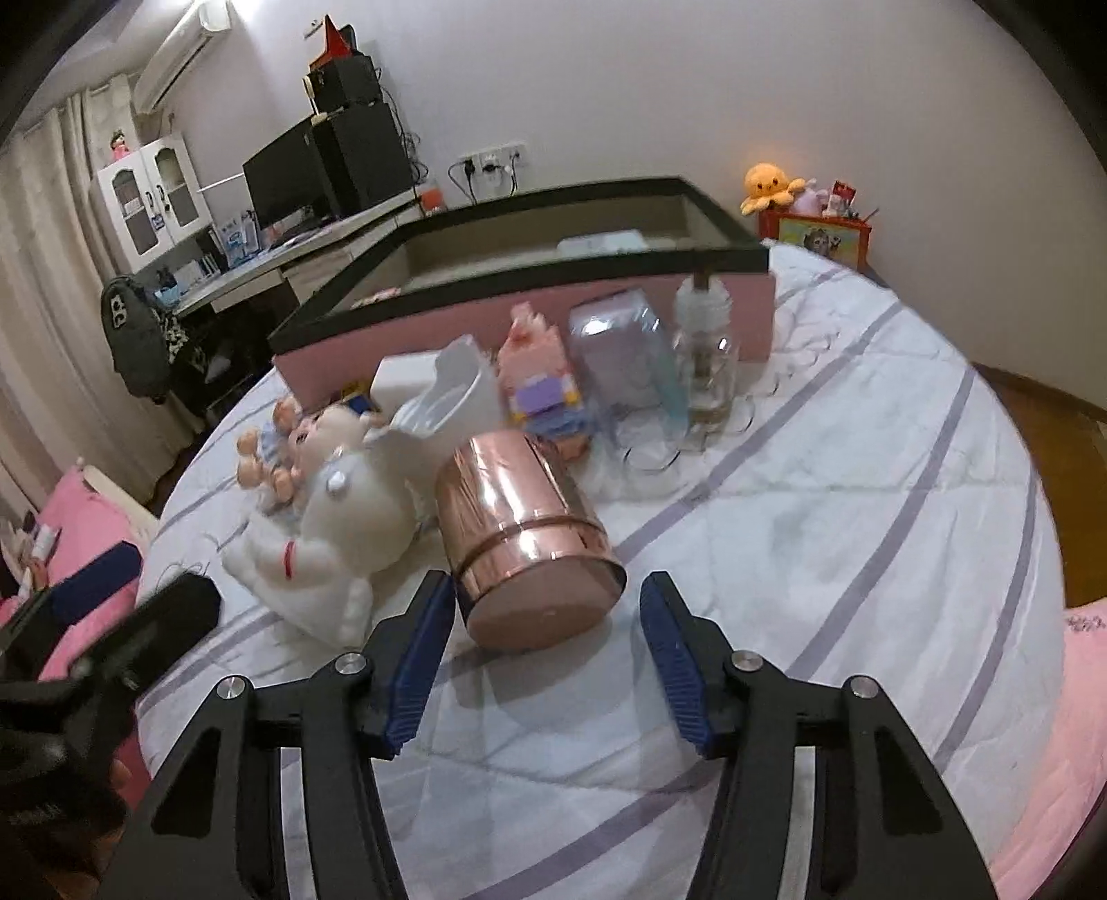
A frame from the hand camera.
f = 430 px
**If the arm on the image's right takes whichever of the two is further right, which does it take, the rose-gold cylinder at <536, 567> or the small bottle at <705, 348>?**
the small bottle

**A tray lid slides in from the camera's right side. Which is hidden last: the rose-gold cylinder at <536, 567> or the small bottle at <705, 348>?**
the rose-gold cylinder

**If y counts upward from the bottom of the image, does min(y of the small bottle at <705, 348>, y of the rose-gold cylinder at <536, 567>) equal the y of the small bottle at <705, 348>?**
no

